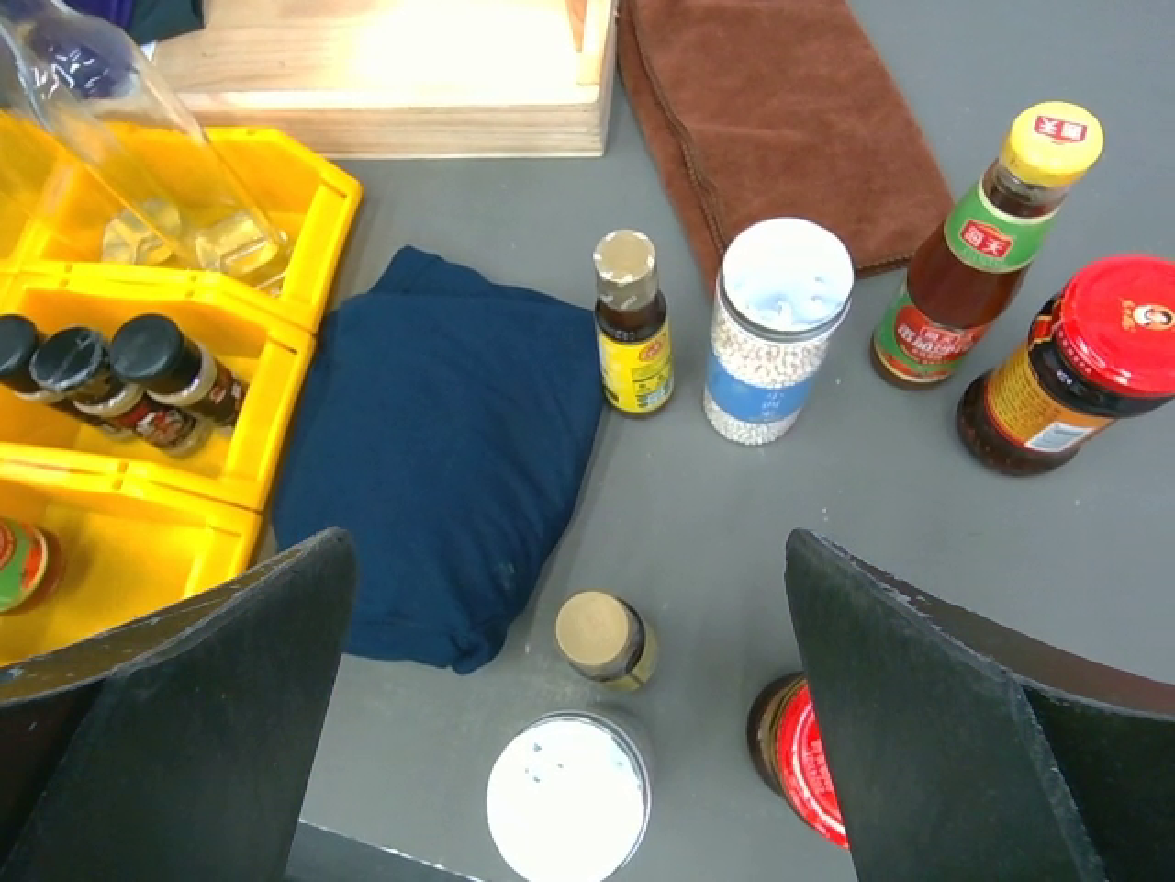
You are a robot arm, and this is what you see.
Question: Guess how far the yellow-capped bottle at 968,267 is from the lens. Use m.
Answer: 0.329

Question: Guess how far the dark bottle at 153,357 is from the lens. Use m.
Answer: 0.382

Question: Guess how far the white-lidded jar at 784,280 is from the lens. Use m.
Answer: 0.310

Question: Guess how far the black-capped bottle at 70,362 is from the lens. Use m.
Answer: 0.386

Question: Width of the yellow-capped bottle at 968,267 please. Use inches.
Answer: 1.7

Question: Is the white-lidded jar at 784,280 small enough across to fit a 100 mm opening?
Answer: Yes

